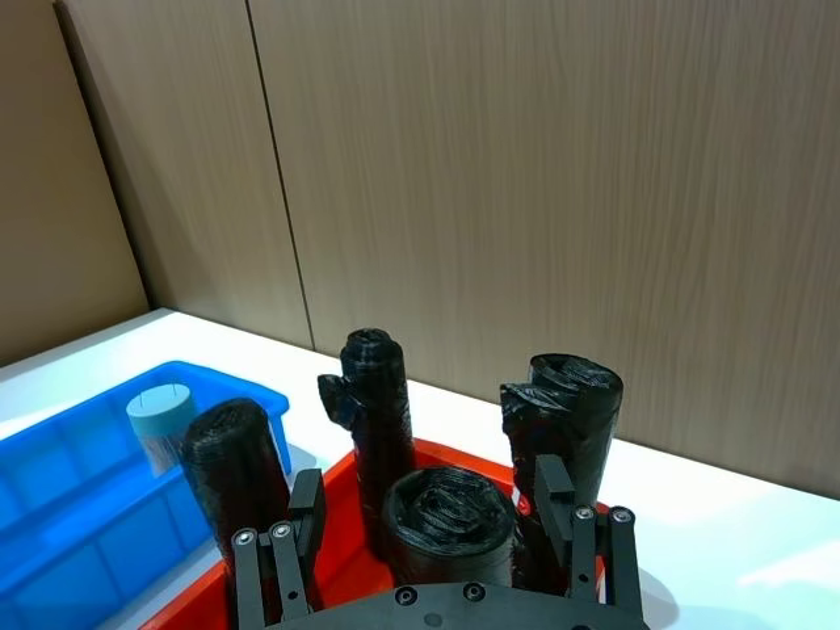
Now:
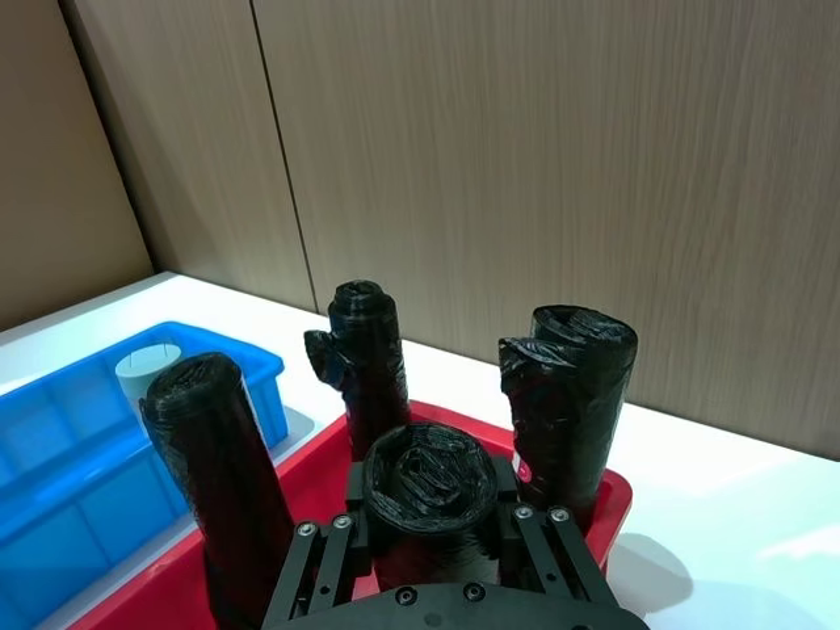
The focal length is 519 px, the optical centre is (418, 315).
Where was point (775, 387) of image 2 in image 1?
[748, 423]
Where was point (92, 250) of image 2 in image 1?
[90, 287]
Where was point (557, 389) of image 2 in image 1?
[553, 430]
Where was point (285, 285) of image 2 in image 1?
[283, 323]
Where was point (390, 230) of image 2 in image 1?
[387, 273]
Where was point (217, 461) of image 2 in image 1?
[247, 499]
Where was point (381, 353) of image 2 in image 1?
[389, 396]
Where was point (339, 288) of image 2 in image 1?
[350, 335]
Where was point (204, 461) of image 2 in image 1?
[235, 499]
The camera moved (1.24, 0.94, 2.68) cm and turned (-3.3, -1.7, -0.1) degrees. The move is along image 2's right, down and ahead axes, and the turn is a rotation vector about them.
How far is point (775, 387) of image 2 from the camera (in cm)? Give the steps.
Match in image 1: (748, 423)
Lens distortion: small
With the camera's turn undone = (748, 423) rotated by (3.3, 1.7, 0.1) degrees = (766, 395)
Shift in x = 766 − 775 = -9 px, too small to triangulate
Estimated depth ≈ 35.5 cm
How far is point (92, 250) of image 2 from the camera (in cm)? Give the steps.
Match in image 1: (90, 287)
Lens distortion: small
With the camera's turn undone = (90, 287) rotated by (3.3, 1.7, 0.1) degrees = (110, 257)
Shift in x = 110 − 92 = 18 px
Pixels from centre = 110 − 418 = -308 px
Depth = (focal length × move right − pixels from centre × move ahead) / shift = (519 × 1.24 − (-308) × 2.68) / 18 = (643.56 − (-825.44)) / 18 = 1469 / 18 = 81.6 cm
